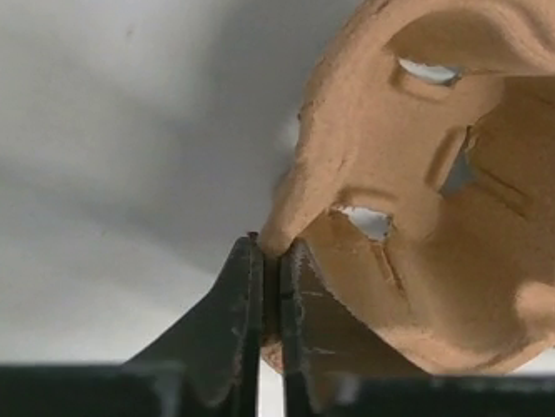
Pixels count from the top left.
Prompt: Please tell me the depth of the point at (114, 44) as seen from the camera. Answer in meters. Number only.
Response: 0.147

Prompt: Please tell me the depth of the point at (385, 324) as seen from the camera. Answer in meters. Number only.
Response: 0.166

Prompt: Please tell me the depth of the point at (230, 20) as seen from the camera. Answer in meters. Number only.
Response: 0.154

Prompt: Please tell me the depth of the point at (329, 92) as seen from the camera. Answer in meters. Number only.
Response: 0.125

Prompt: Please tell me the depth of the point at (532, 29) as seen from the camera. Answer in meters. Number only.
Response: 0.137

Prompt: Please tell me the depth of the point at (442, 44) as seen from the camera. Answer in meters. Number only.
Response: 0.154

